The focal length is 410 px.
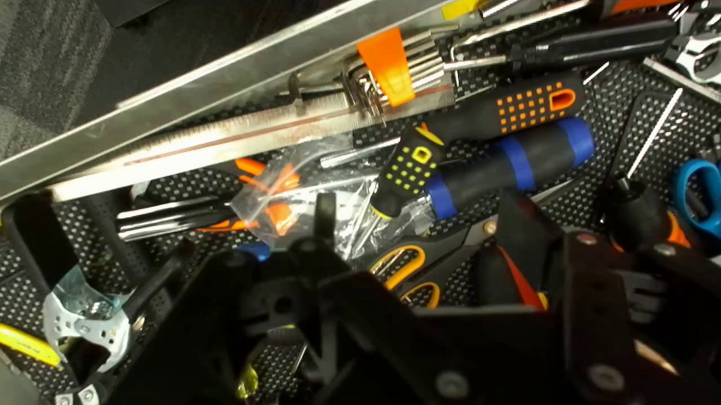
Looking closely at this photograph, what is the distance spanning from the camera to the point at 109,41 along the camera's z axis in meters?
0.997

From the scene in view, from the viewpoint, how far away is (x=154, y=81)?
1026mm

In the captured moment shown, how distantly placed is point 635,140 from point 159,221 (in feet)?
1.326

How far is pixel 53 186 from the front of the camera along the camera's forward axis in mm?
316

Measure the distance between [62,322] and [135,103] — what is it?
170 mm

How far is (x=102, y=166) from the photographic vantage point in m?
0.315

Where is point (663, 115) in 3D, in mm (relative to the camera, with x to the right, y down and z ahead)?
(258, -76, 354)

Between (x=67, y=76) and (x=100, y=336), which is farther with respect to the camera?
(x=67, y=76)

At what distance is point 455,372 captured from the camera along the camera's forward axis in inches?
2.71

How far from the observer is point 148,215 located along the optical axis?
32.9cm

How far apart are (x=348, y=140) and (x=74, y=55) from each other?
1.012 metres

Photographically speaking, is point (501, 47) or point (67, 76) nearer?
point (501, 47)

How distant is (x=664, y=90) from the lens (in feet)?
1.142

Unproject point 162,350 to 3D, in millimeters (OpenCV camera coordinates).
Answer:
(-39, 28, 80)

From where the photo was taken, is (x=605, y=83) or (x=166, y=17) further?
(x=166, y=17)

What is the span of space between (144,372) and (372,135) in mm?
275

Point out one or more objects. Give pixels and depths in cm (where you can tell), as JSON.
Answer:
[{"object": "clear plastic bag", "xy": [351, 205]}, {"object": "orange-dotted black handle", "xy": [524, 110], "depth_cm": 30.8}, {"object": "yellow-dotted black handle", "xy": [409, 170]}]

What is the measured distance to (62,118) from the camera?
1.042 meters
